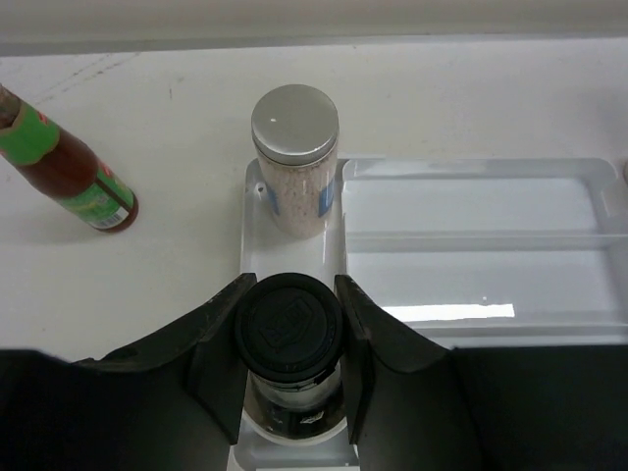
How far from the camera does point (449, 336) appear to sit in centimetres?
34.7

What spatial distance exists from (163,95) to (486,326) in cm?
42.8

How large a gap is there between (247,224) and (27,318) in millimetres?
228

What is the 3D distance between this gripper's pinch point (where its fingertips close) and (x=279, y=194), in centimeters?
16.1

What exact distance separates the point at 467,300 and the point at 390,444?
0.327m

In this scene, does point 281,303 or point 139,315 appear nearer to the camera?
point 281,303

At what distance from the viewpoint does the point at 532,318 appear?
35.2 centimetres

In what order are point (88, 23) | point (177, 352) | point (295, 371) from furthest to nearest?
point (88, 23)
point (295, 371)
point (177, 352)

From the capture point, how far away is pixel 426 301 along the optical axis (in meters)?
0.358

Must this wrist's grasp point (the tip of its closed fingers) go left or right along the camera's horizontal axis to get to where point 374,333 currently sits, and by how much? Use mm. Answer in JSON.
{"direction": "right", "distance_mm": 20}

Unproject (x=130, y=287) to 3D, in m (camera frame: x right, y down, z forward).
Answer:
(-0.171, 0.046, 0.370)

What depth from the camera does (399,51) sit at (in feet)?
1.521

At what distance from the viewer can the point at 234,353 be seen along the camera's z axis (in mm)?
109

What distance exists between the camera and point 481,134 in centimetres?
42.1

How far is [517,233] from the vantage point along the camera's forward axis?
1.239 feet

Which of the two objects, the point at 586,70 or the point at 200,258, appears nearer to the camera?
the point at 200,258

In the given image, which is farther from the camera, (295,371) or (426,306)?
(426,306)

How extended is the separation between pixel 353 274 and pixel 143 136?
0.280 metres

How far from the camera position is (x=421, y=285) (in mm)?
363

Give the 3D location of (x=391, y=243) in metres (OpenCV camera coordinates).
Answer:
(0.082, 0.003, 0.374)

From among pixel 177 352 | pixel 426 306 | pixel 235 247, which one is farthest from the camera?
pixel 235 247

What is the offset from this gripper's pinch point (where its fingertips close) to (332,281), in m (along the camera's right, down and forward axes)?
(0.029, 0.022, 0.217)

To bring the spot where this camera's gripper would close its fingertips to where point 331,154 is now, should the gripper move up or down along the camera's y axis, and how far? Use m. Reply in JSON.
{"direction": "up", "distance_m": 0.076}

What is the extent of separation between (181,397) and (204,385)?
0.047 feet

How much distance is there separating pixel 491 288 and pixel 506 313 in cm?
2.6

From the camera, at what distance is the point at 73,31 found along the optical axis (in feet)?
1.589

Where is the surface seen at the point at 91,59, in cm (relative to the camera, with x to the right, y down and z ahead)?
(-26.7, -22.5, 46.9)
